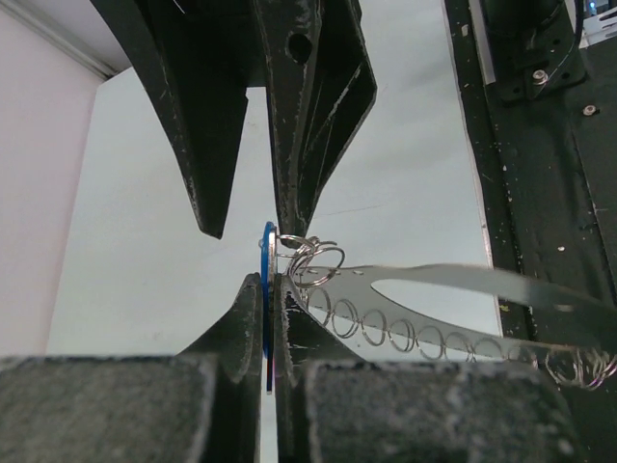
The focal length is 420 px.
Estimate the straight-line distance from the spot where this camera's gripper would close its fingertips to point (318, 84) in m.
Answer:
0.082

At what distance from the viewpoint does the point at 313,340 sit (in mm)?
88

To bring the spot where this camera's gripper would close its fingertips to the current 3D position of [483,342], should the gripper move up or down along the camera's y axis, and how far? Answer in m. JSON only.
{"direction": "down", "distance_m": 0.079}

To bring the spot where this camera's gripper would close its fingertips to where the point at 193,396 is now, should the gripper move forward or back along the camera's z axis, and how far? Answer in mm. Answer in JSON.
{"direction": "back", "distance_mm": 117}

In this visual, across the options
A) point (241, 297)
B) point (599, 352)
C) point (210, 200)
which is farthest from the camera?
point (599, 352)

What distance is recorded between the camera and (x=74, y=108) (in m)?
0.821

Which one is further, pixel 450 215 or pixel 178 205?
pixel 178 205

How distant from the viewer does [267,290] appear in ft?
0.409

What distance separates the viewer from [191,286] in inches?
22.03

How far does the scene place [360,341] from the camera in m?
0.430

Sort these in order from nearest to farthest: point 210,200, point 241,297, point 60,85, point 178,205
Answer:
point 241,297
point 210,200
point 178,205
point 60,85

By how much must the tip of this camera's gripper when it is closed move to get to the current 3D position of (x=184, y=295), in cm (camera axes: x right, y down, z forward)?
(-15.8, 6.9, 41.3)

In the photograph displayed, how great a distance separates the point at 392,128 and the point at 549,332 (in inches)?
10.29

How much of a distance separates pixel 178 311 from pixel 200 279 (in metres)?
0.053

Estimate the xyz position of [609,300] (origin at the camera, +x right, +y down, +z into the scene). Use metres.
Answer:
(0.235, 0.054, 0.341)

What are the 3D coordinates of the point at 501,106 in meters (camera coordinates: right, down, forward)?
(0.193, -0.126, 0.432)

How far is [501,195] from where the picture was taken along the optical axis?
1.346 feet

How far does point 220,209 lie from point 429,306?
28.0 cm

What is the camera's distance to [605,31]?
15.89 inches

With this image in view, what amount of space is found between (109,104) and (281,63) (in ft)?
2.703

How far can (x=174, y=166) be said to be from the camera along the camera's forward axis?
660 mm

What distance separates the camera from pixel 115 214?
69.7 cm

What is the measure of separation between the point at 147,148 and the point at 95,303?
0.915 feet

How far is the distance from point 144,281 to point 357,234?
1.119ft

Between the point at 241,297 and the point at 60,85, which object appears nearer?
the point at 241,297

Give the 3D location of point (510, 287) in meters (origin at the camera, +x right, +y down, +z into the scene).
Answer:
(0.176, 0.049, 0.377)

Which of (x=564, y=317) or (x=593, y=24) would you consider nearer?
(x=564, y=317)
